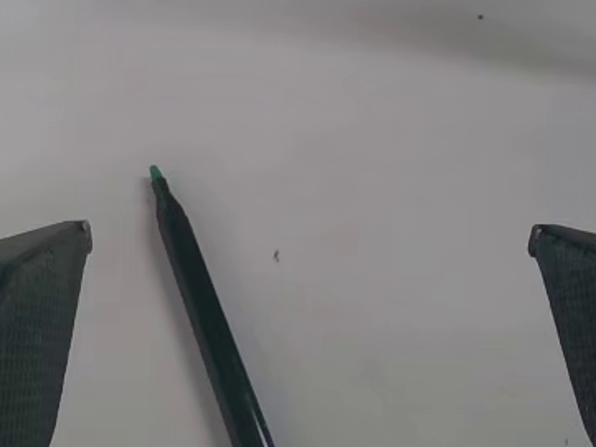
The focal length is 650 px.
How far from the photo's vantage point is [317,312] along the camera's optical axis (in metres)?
0.184

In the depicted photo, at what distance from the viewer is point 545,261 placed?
102mm

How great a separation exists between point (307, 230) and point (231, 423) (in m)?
0.062

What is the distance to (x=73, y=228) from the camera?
94 millimetres

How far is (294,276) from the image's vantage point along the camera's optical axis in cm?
18.9

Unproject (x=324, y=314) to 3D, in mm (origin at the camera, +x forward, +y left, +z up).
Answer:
(184, -7, -25)

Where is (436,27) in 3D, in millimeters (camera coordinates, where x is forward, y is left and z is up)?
(236, -50, 71)

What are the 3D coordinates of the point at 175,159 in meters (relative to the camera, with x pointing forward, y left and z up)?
(0.209, 0.040, 0.021)

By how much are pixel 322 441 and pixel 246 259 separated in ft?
0.181

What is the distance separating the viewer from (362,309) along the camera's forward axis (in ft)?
0.603

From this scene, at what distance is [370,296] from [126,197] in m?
0.081

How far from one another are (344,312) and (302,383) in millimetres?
23

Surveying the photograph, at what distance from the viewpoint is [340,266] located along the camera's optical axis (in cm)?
19.0

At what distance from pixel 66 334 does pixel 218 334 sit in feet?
0.271

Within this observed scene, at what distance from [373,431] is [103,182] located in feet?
0.364

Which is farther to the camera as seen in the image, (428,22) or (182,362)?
(428,22)

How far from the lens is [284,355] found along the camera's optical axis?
0.179 meters

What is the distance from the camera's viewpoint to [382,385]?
6.81 inches

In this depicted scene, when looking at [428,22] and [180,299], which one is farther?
[428,22]

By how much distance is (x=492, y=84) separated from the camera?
0.732 feet
